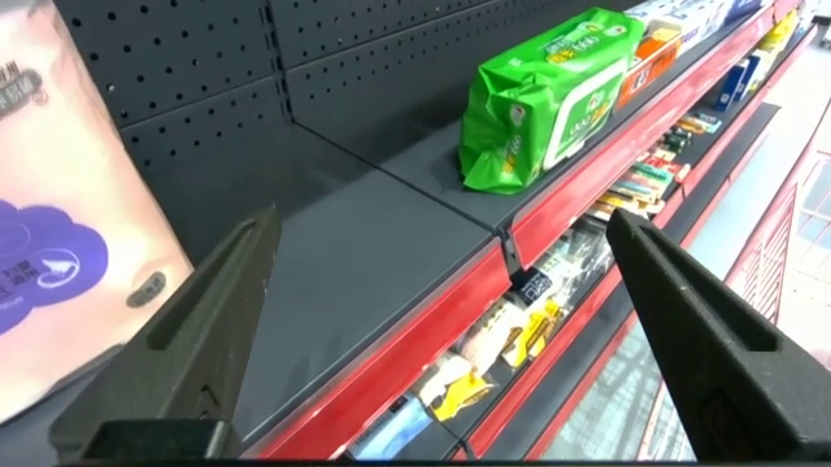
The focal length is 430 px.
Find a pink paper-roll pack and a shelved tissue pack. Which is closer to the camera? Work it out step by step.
Pink paper-roll pack: pixel (94, 260), depth ≈ 23.6 cm
Shelved tissue pack: pixel (547, 86), depth ≈ 31.1 cm
Comparison: 23.6 < 31.1
Closer to the camera: pink paper-roll pack
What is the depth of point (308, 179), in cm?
41.5
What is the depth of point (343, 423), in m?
0.267
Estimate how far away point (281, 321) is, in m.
0.292
